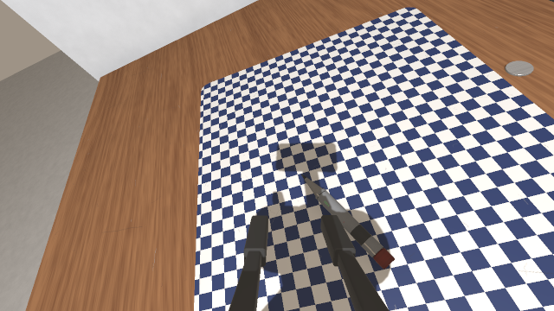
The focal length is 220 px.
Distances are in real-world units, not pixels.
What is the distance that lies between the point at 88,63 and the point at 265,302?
640 millimetres

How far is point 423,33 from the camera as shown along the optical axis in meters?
0.309

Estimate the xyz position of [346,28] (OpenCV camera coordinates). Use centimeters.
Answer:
(11.5, -21.1, 36.6)

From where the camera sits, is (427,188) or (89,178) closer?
(427,188)

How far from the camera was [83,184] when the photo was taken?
1.158ft

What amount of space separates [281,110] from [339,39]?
16.1 centimetres

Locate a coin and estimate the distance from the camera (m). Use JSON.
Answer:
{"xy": [518, 68], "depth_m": 0.239}

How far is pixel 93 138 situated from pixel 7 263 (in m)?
2.045

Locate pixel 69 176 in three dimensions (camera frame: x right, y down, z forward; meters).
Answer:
(-0.350, 0.036, 0.374)

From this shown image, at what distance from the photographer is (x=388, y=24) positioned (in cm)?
34.0

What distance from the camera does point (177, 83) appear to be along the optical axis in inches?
16.93

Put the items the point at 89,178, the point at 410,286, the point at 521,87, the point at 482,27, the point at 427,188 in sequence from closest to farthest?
the point at 410,286, the point at 427,188, the point at 521,87, the point at 482,27, the point at 89,178

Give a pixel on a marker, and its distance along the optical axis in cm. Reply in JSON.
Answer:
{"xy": [351, 225], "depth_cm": 19.6}

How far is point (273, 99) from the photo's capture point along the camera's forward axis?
32.7cm

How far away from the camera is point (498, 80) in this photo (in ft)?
0.790

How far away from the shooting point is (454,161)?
0.211m

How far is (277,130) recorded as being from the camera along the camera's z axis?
29.4cm

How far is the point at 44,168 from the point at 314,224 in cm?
279.8

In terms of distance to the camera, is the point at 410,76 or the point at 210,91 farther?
the point at 210,91
